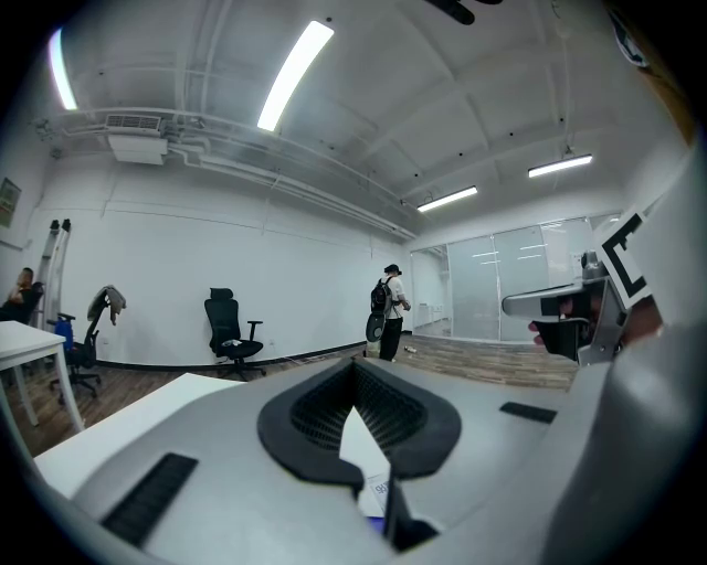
Input: For the spot at pixel column 352, row 294 and the spot at pixel column 297, row 342, whose distance to the camera is larger?
Output: spot at pixel column 352, row 294
Input: Which is more close to camera, the spot at pixel column 297, row 220 or the spot at pixel column 359, row 217?
Output: spot at pixel column 297, row 220
Input: please estimate depth for the spot at pixel column 483, row 316
Report lengths in metres. No need to be exact. Just the number.
Output: 3.0
